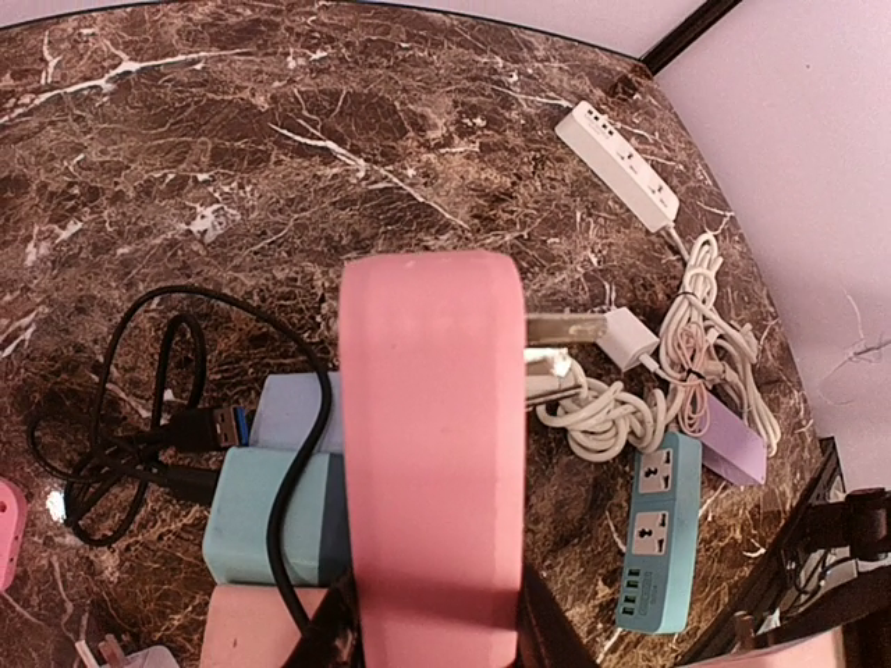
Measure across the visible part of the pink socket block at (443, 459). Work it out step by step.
True span: about 2.9 cm
Edge pixels: (345, 459), (524, 459)
Span in pixels = 524 - 345 = 179 px
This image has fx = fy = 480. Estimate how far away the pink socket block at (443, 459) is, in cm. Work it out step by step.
Depth = focal length * true span / span in pixels = 480 * 2.9 / 179 = 7.8 cm
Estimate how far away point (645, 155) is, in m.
0.536
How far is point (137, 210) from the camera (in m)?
0.253
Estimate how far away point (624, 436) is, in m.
0.312
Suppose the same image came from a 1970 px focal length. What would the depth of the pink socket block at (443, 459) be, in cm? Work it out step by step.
Depth = focal length * true span / span in pixels = 1970 * 2.9 / 179 = 31.9 cm
